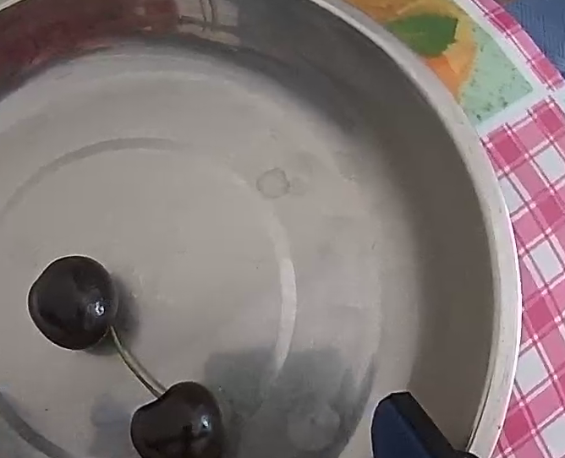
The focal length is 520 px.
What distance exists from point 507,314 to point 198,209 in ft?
0.332

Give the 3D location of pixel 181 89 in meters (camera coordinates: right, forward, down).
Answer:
(-0.035, 0.181, -0.051)

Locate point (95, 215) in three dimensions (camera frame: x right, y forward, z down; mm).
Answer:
(-64, 169, -5)

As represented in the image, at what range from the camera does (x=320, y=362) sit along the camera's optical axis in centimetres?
15.4

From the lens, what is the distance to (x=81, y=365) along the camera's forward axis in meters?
0.153

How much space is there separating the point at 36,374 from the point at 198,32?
0.435 feet

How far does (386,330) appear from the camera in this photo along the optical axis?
0.154 meters

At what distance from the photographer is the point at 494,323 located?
5.01 inches

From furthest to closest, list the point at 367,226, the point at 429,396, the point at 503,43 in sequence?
the point at 503,43 → the point at 367,226 → the point at 429,396

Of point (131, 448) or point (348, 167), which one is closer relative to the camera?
point (131, 448)

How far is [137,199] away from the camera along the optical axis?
171 mm

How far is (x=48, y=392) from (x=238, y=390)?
0.062 metres

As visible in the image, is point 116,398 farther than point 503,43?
No

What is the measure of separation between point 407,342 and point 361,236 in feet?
0.119

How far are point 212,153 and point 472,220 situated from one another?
8.8 centimetres

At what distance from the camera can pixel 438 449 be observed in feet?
0.296

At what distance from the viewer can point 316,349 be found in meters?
0.155

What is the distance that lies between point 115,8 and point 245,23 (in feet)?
0.160

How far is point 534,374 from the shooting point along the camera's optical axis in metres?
0.153

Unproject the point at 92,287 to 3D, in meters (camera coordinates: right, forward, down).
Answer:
(-0.054, 0.140, 0.017)

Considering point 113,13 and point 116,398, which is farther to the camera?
point 113,13

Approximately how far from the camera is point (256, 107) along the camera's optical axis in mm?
178

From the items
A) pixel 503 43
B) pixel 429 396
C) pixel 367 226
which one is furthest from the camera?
pixel 503 43
